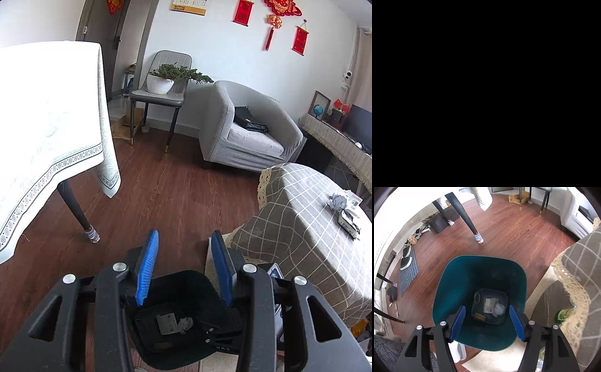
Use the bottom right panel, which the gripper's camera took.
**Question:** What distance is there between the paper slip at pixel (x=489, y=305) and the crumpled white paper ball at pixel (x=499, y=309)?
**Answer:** Roughly 53 mm.

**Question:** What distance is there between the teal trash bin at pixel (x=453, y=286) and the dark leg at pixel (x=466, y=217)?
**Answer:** Roughly 401 mm.

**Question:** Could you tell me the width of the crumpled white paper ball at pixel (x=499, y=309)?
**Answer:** Roughly 56 mm.

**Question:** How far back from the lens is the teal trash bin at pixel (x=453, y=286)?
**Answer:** Roughly 285 mm.

